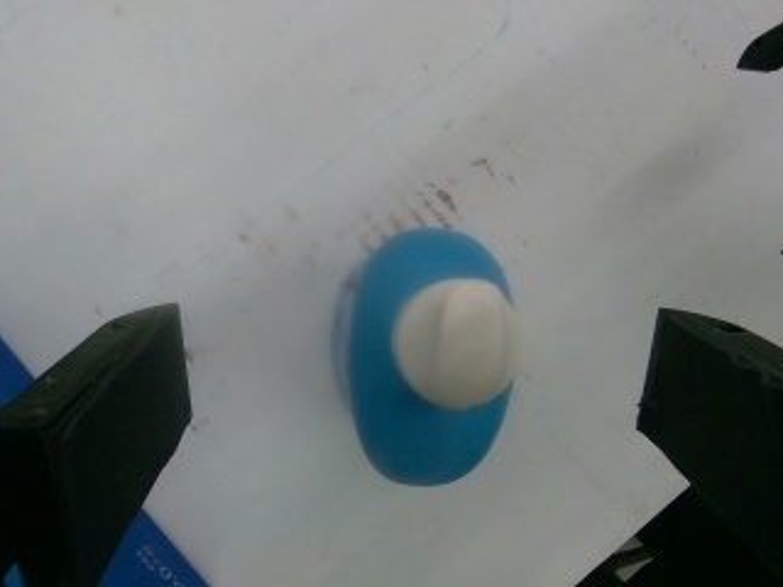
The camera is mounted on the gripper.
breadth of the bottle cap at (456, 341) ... 2.9 centimetres
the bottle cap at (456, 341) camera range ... 12.4 centimetres
